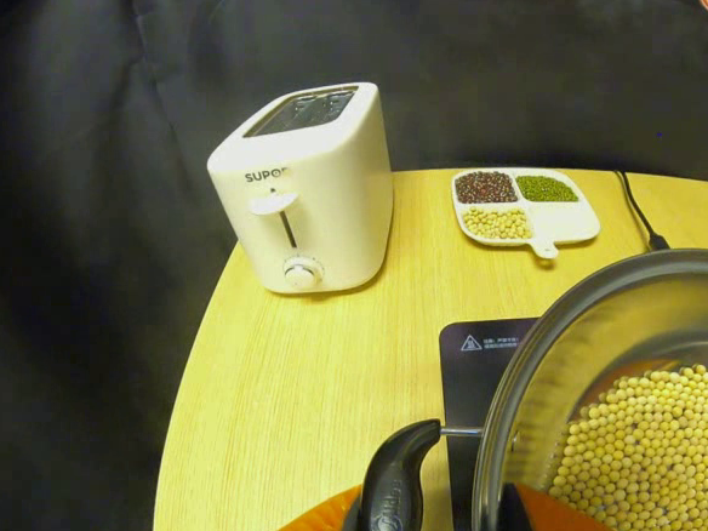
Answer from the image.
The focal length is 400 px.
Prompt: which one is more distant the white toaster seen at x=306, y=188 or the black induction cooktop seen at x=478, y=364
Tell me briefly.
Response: It would be the white toaster.

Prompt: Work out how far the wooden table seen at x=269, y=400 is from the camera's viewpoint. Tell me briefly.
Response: That's 27.4 cm.

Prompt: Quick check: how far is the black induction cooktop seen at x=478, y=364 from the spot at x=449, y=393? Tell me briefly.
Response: It comes to 2.9 cm.

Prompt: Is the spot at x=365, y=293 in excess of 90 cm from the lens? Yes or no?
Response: No.

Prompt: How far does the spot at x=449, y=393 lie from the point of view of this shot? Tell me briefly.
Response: Its depth is about 21.9 cm.

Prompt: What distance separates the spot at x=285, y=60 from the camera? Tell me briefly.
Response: 42.7 cm, roughly.

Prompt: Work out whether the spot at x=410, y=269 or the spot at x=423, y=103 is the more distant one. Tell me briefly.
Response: That would be the spot at x=423, y=103.

